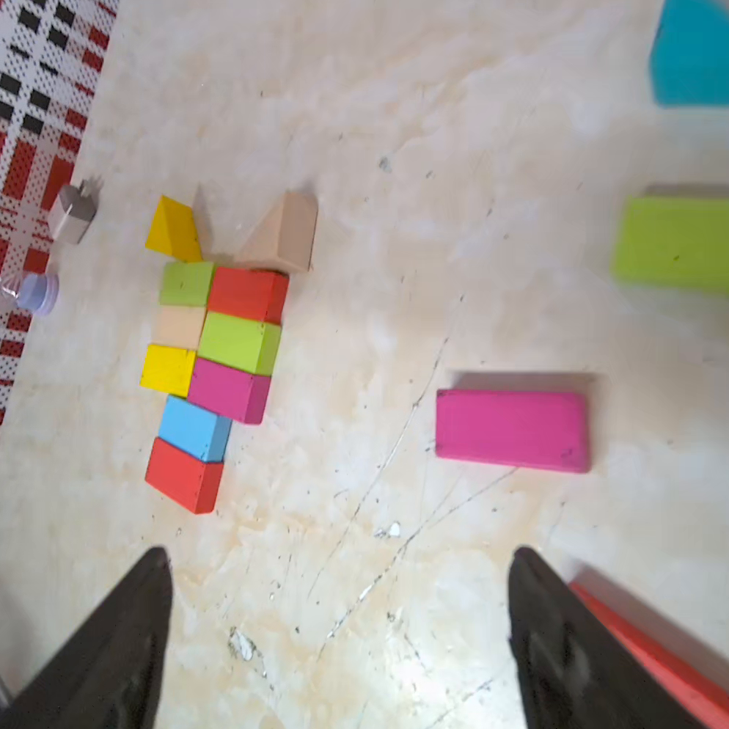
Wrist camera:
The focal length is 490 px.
### Determine whether the teal wedge at pixel (x=708, y=51) is within 3.3 in of the end-effector fingertips.
no

### Tell me the along-axis distance from the gripper's tips to the loose red brick at pixel (x=675, y=661). [inches] Reply in plain English.
Moving straight along its axis, the tool tip reaches the level of the loose red brick at pixel (x=675, y=661) after 1.4 in.

### need to line the fingers up with the loose red brick at pixel (x=675, y=661), which way, left or right? Reply in plain English.
The loose red brick at pixel (x=675, y=661) is positioned to the gripper's right.

### How big is the gap between the gripper tips and the lime brick at pixel (x=724, y=248) (inches)? Reply in plain English.
The straight-line distance between the gripper tips and the lime brick at pixel (x=724, y=248) is 6.7 in.

### Could you work out how far sideways the hand has to go to line up with the loose magenta brick at pixel (x=511, y=430) (inches)? Reply in plain English.
The side-to-side move that centers the gripper on the loose magenta brick at pixel (x=511, y=430) is 2.9 in right.

### What's the approach-axis offset to the loose magenta brick at pixel (x=511, y=430) from the fingertips (inches)? Reply in plain English.
The axial distance from the jaws to the loose magenta brick at pixel (x=511, y=430) is 3.8 in.

